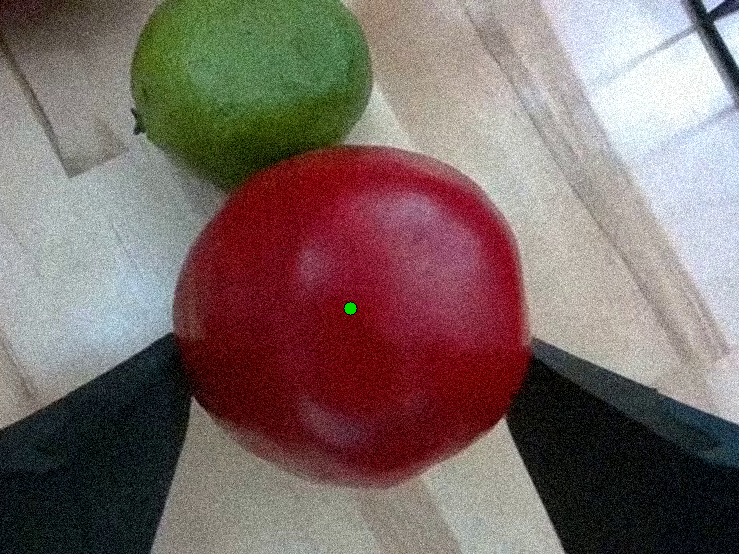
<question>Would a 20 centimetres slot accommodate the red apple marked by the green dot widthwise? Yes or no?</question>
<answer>Yes</answer>
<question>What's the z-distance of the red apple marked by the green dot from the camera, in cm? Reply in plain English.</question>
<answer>In camera coordinates, the red apple marked by the green dot has a depth of 7.7 centimetres.</answer>
